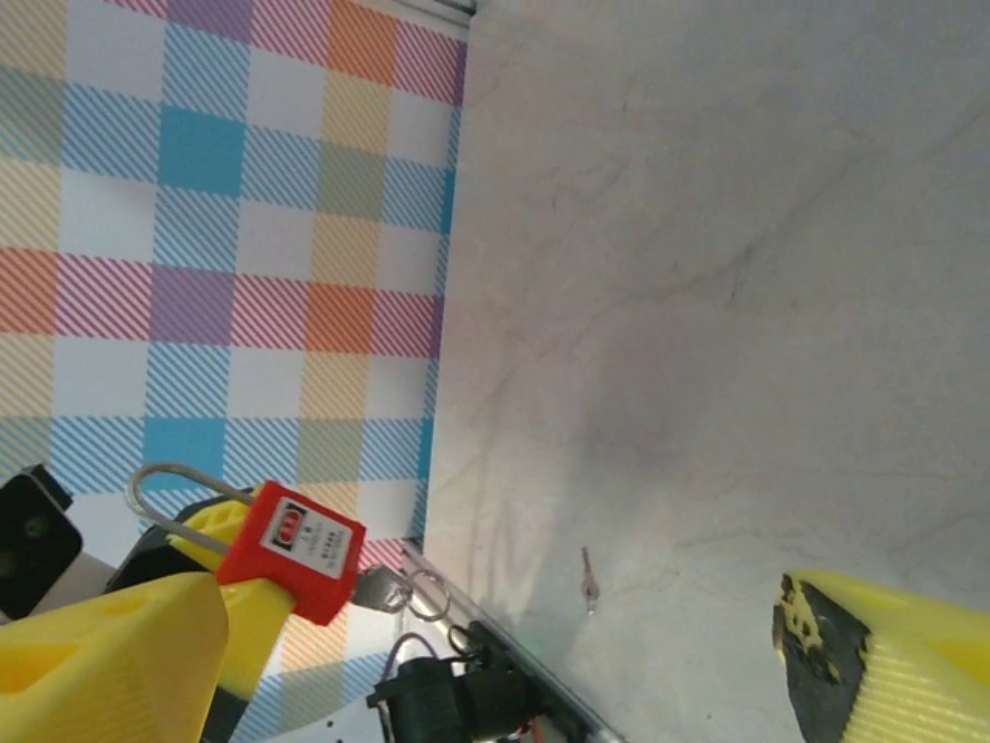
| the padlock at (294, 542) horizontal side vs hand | Left |
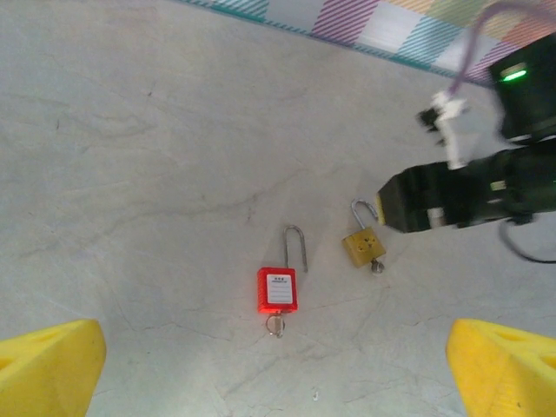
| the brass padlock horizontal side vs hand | Right |
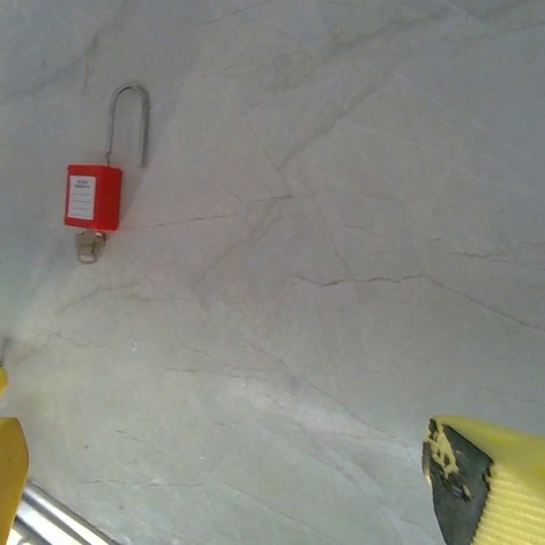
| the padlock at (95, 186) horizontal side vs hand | Left |
